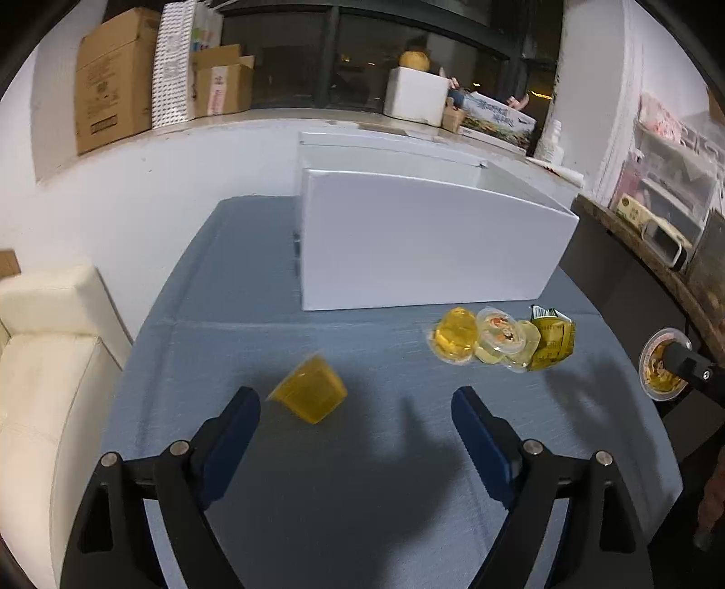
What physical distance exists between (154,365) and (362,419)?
0.162 metres

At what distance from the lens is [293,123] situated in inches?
14.65

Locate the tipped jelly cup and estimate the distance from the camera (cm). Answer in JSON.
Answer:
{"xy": [309, 393], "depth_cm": 15.5}

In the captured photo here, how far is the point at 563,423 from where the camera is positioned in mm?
176

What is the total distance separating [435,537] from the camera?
117mm

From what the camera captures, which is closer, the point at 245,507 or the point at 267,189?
the point at 245,507

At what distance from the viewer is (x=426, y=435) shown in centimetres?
16.7

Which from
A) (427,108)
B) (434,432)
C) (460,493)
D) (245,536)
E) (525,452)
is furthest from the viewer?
(427,108)

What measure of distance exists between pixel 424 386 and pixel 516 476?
0.134 meters

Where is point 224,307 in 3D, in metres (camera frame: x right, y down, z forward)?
(-0.116, -0.005, 0.224)

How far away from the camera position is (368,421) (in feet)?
0.558

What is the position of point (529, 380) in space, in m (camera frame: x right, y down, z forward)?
(0.151, 0.059, 0.208)

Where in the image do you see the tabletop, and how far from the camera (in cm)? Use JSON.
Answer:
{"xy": [362, 475], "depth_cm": 14.4}

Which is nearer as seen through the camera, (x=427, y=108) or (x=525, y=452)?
(x=525, y=452)

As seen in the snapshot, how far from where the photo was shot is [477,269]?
0.240 meters

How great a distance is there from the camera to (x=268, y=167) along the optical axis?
1.362ft

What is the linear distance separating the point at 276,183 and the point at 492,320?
41.3cm

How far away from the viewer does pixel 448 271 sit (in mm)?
235

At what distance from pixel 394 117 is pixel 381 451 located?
0.875 metres
